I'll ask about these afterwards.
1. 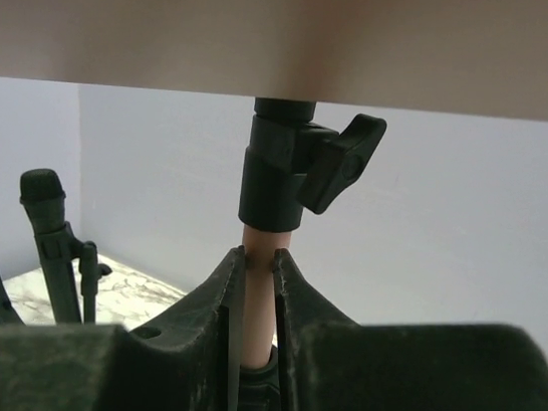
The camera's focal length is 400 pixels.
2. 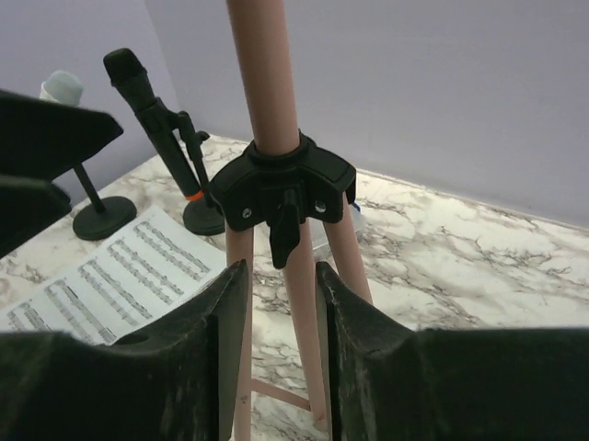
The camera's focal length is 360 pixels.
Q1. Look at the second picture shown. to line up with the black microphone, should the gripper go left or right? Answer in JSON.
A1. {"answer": "left"}

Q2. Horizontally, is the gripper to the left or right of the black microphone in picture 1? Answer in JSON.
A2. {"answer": "right"}

